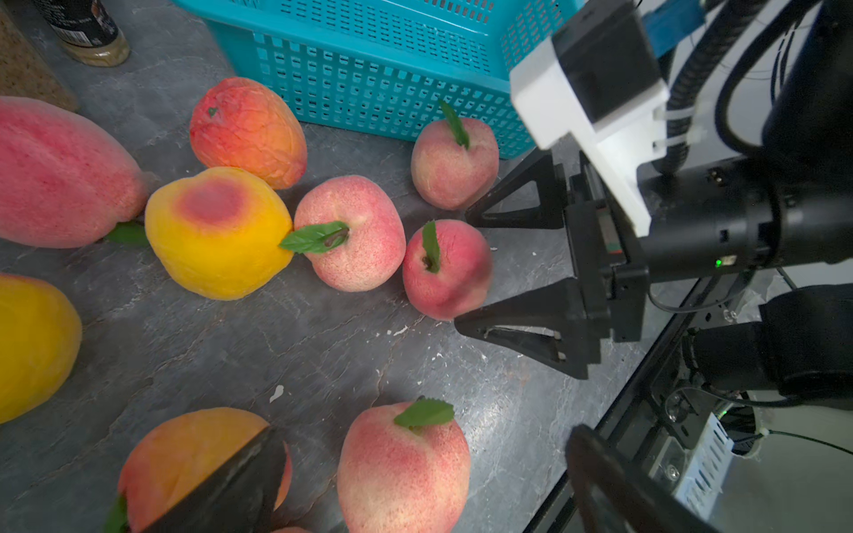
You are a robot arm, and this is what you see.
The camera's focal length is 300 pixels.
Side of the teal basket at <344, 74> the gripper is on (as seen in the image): right
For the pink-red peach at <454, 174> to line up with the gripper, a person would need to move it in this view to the left.
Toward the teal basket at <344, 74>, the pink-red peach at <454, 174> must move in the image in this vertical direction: up.
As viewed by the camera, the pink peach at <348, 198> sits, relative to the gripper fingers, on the left.
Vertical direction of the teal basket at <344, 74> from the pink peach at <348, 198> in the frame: up
